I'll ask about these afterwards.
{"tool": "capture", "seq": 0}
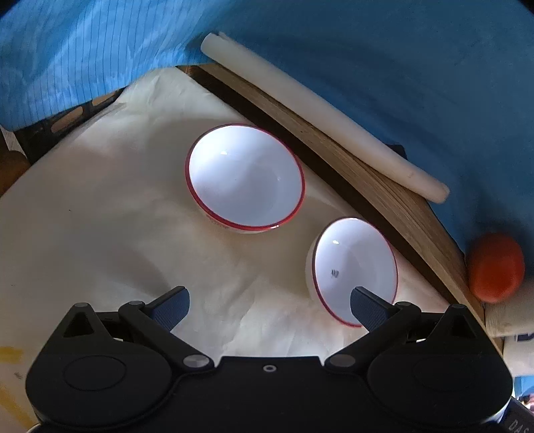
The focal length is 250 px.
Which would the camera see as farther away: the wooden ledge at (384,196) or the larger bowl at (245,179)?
The larger bowl
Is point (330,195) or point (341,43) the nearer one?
Point (341,43)
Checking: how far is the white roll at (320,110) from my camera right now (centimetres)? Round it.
16 centimetres
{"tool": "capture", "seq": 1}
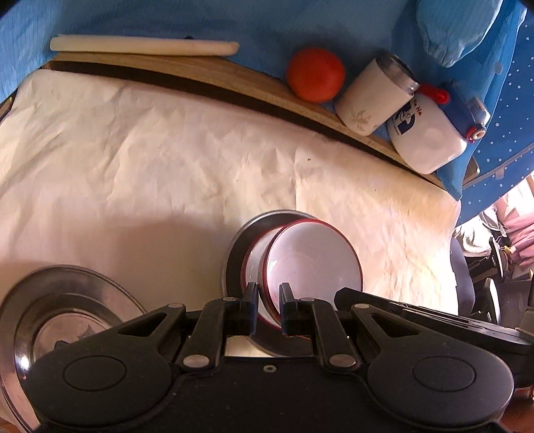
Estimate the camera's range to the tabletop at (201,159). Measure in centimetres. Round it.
26 centimetres
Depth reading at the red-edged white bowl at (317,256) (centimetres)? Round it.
18 centimetres
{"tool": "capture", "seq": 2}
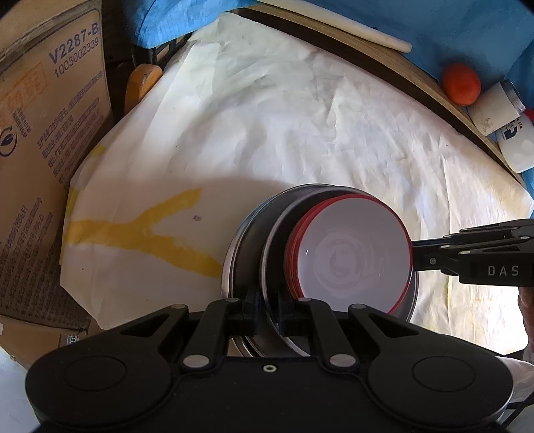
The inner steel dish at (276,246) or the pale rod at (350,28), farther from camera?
The pale rod
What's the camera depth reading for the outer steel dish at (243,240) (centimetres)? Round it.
17 centimetres
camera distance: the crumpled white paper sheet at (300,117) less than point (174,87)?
No
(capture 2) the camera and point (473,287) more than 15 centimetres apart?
Yes
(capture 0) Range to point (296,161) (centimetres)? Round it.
20 centimetres
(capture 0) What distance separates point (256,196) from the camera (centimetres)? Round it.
21 centimetres
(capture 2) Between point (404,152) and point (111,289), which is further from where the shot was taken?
Point (404,152)
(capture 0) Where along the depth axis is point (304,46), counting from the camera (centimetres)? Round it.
16 centimetres
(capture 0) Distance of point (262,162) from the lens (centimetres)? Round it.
20 centimetres
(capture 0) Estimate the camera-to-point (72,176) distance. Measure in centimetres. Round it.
15 centimetres
